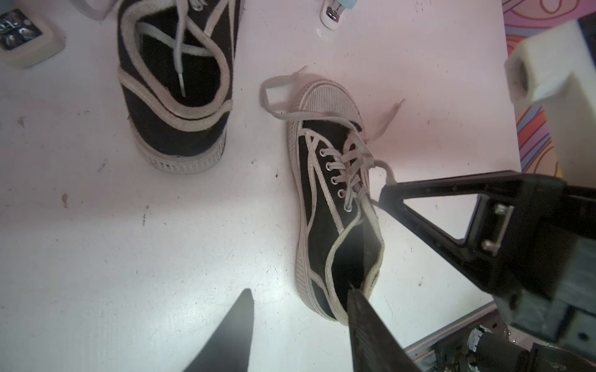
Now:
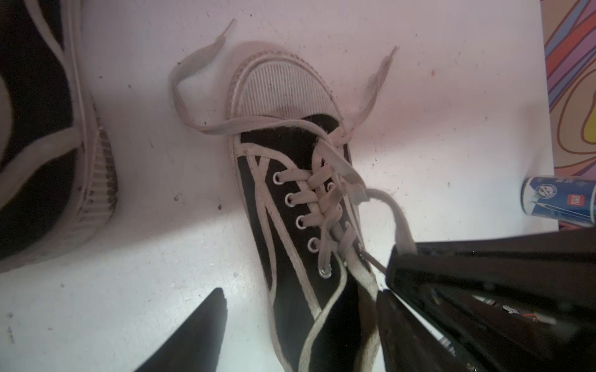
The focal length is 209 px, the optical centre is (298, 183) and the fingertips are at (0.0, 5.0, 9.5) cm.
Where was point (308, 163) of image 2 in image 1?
[341, 148]
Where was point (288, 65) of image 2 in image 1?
[336, 89]
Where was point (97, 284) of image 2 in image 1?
[197, 203]
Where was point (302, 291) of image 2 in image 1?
[332, 218]
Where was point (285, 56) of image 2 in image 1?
[334, 83]
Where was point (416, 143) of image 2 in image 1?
[413, 167]
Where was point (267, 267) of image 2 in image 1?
[308, 205]
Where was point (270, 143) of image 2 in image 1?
[319, 131]
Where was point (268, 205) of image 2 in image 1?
[316, 166]
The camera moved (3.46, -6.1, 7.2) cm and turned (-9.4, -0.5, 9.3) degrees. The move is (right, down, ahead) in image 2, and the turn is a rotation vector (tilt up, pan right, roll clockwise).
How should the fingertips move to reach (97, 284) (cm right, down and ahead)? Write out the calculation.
In image 1: (197, 203)
Lens distortion: small
Without the rotation = (197, 203) rotated by (9.4, 0.5, -9.3) degrees = (202, 184)
Parallax in x = 202 − 97 = 105 px
Pixels from centre = 202 − 298 = -96 px
Depth = (focal length × move right − pixels from centre × move ahead) ÷ parallax = (209 × 3.46 − (-96) × 7.2) ÷ 105 = (723.14 − (-691.2)) ÷ 105 = 1414.34 ÷ 105 = 13.5 cm
Right of the camera ≈ -13.0 cm
Down from the camera ≈ 6.1 cm
From the fingertips = (right, down, depth) − fingertips = (-13.0, 6.1, 13.5) − (0.0, 5.0, 9.5) = (-13.0, 1.1, 4.0) cm
Is that point where the fingertips would close? no
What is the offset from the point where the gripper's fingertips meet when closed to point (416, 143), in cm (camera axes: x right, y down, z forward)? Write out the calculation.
In image 1: (413, 167)
Lens distortion: small
Without the rotation = (413, 167) rotated by (9.4, 0.5, -9.3) degrees = (412, 112)
Parallax in y = 112 − 143 = -31 px
Pixels from centre = 112 − 183 = -71 px
Depth = (focal length × move down − pixels from centre × move ahead) ÷ parallax = (209 × (-6.1) − (-71) × 7.2) ÷ (-31) = (-1274.9 − (-511.2)) ÷ (-31) = -763.7 ÷ (-31) = 24.6 cm
Right of the camera ≈ 14.1 cm
Down from the camera ≈ -4.4 cm
From the fingertips = (right, down, depth) − fingertips = (14.1, -4.4, 24.6) − (0.0, 5.0, 9.5) = (14.1, -9.4, 15.1) cm
Is that point where the fingertips would close? no
